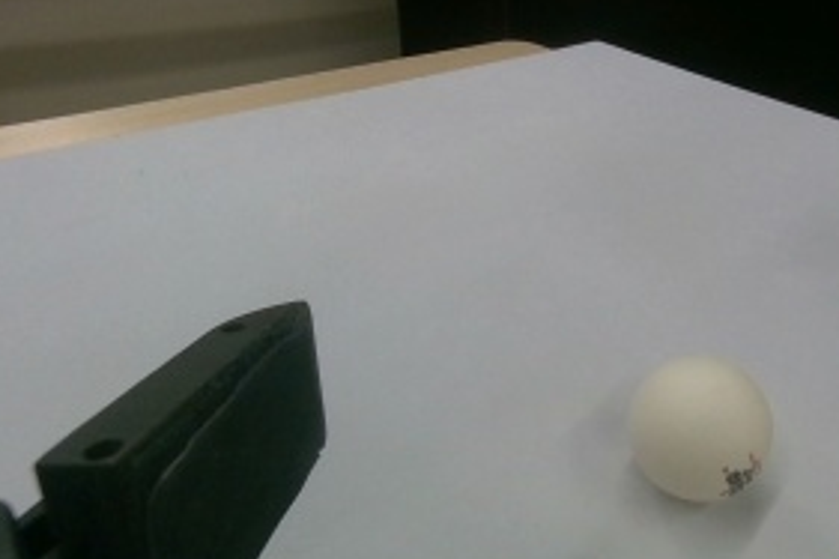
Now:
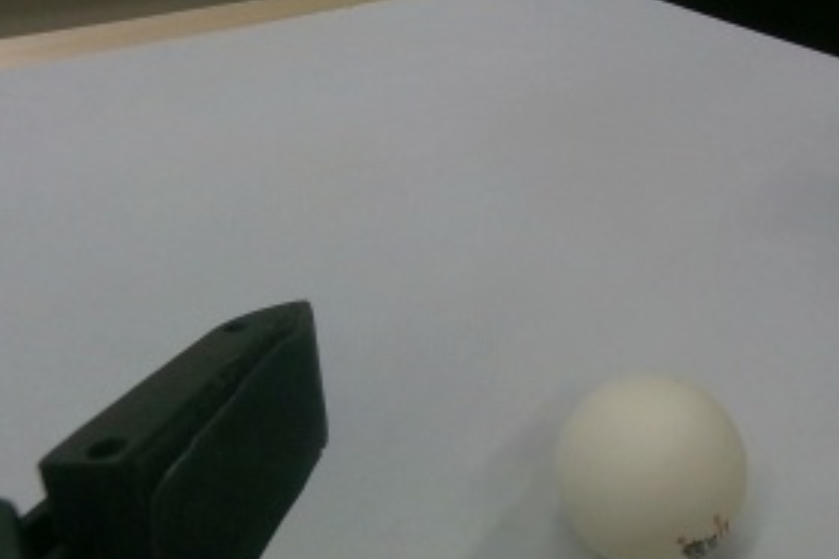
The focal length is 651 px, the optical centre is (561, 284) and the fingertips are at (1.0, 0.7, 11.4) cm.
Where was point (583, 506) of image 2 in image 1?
[650, 446]
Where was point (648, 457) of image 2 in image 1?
[700, 408]
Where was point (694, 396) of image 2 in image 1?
[733, 371]
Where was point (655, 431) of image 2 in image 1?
[704, 390]
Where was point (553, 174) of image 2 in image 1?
[605, 217]
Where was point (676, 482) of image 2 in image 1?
[721, 427]
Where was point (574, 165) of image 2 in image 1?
[622, 210]
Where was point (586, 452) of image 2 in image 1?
[653, 406]
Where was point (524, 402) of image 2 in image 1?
[592, 389]
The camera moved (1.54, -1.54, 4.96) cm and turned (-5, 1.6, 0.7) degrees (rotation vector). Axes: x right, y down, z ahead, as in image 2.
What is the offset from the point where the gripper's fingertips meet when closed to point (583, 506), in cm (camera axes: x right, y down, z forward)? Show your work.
Same point in image 1: (650, 446)
Lens distortion: small
Corrected for the turn = (650, 446) rotated by (5, -1.6, -0.7) degrees = (632, 385)
Disparity in y = 385 - 506 = -121 px
Pixels from centre = 385 - 284 = 101 px
Depth = (focal length * move down - pixels from centre * move ahead) / disparity = (651 * (-1.54) - 101 * 4.96) / (-121) = (-1002.54 - 500.96) / (-121) = -1503.5 / (-121) = 12.4 cm
Right of the camera = (x - centre x) * depth / focal length = (583 - 561) * 12.4 / 651 = 0.4 cm
Down from the camera = (y - centre y) * depth / focal length = (506 - 284) * 12.4 / 651 = 4.2 cm
From the fingertips = (right, down, depth) - fingertips = (0.4, 4.2, 12.4) - (1.0, 0.7, 11.4) = (-0.6, 3.5, 1.0) cm
Between the fingers? no
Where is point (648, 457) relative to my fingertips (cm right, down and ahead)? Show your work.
Same point in image 1: (700, 408)
Lens distortion: small
Corrected for the turn = (700, 408) rotated by (5, -1.6, -0.7) degrees = (681, 348)
Disparity in y = 348 - 457 = -109 px
Pixels from centre = 348 - 284 = 64 px
Depth = (focal length * move down - pixels from centre * move ahead) / disparity = (651 * (-1.54) - 64 * 4.96) / (-109) = (-1002.54 - 317.44) / (-109) = -1319.98 / (-109) = 12.1 cm
Right of the camera = (x - centre x) * depth / focal length = (648 - 561) * 12.1 / 651 = 1.6 cm
Down from the camera = (y - centre y) * depth / focal length = (457 - 284) * 12.1 / 651 = 3.2 cm
From the fingertips = (right, down, depth) - fingertips = (1.6, 3.2, 12.1) - (1.0, 0.7, 11.4) = (0.6, 2.5, 0.7) cm
Between the fingers? no
